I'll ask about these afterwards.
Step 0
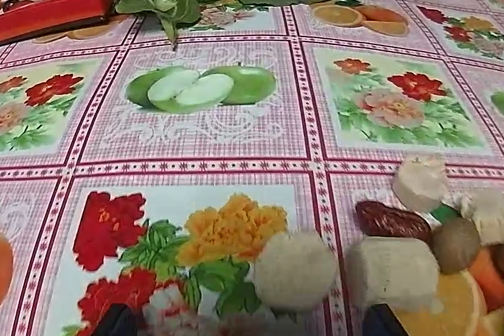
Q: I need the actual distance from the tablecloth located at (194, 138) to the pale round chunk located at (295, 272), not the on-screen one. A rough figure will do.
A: 9 centimetres
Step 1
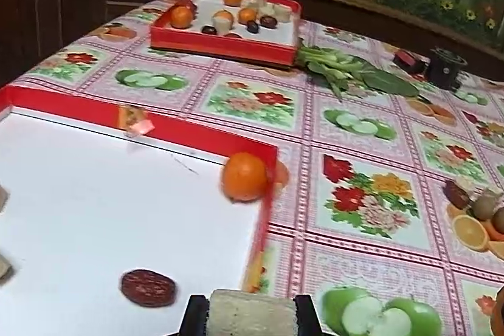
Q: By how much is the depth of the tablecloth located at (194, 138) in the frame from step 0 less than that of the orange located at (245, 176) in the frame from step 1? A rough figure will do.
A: 7 centimetres
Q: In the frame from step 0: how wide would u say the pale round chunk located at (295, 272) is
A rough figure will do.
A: 3 centimetres
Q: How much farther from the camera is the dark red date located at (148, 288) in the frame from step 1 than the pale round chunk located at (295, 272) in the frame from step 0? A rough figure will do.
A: 6 centimetres
